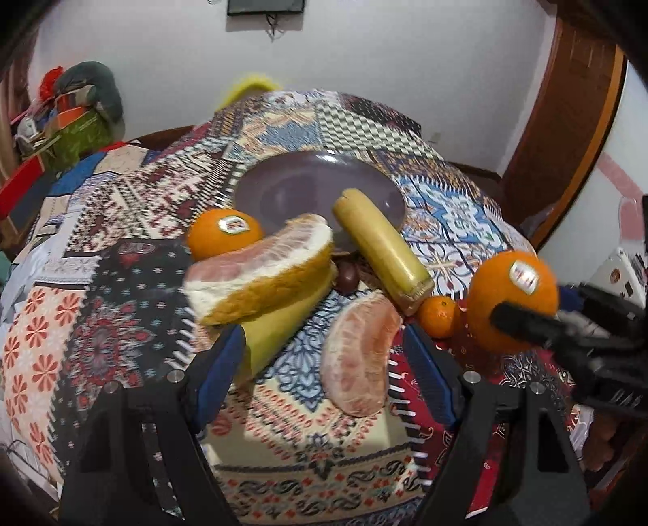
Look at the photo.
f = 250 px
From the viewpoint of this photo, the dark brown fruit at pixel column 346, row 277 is 19.3 centimeters away.
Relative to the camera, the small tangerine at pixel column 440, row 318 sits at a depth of 16.1 centimeters.
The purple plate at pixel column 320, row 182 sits 29.7 centimeters from the camera.
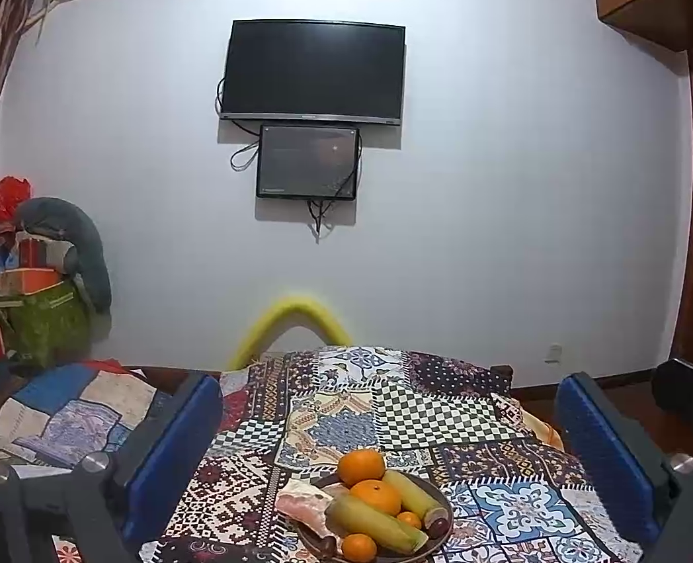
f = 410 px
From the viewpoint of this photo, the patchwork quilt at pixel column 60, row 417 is 79.6 centimeters away.
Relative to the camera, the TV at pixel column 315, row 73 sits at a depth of 144.8 centimeters.
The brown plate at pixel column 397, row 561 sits 36.4 centimeters from the camera.
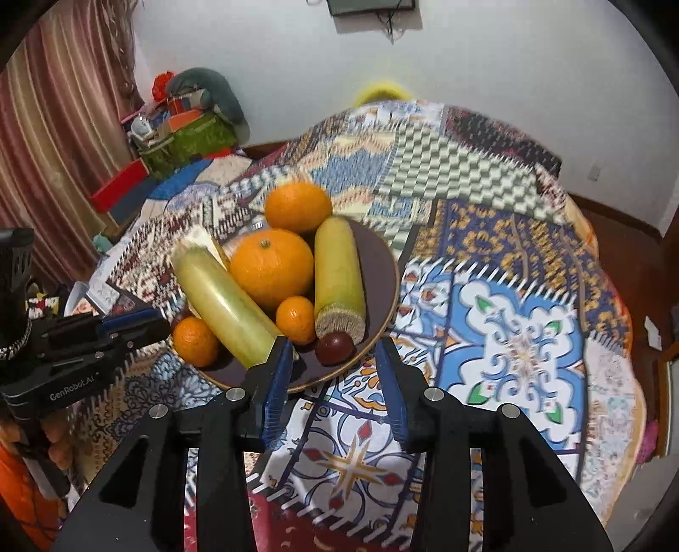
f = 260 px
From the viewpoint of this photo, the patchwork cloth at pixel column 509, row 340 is 15.4 centimeters away.
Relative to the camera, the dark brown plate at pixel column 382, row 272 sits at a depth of 20.1 centimeters.
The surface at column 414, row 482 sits 10.6 centimeters from the camera.
